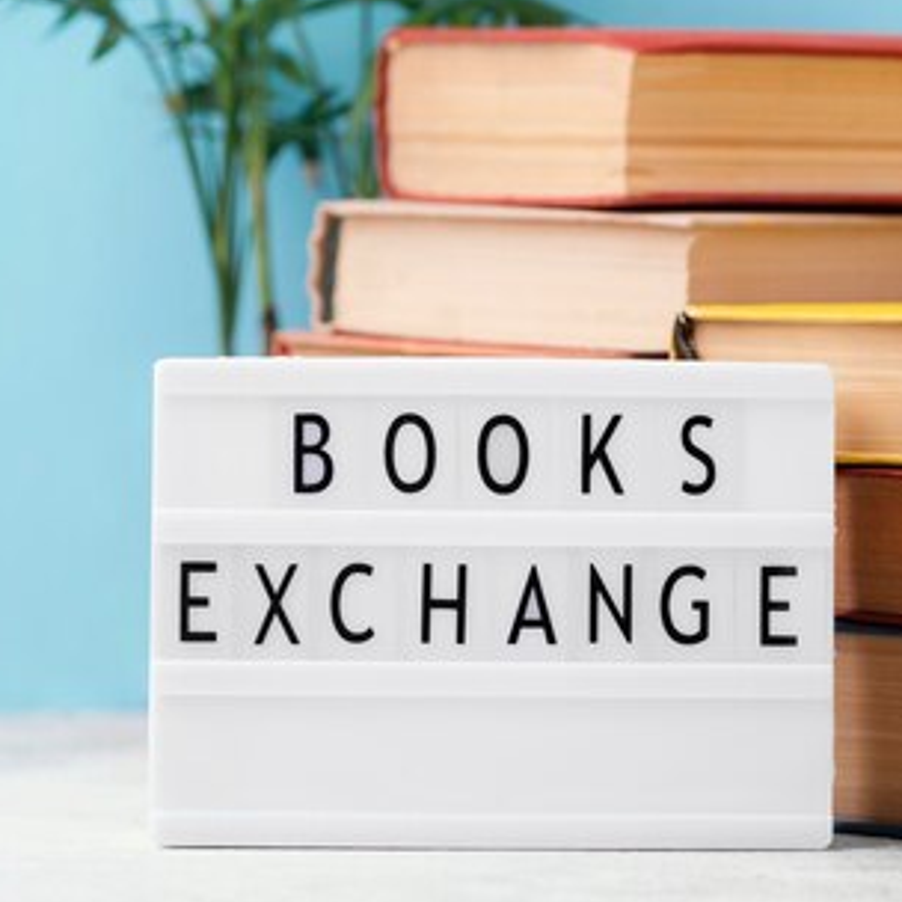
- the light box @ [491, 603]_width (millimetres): 147
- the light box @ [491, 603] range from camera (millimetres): 943
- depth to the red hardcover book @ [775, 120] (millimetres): 1059
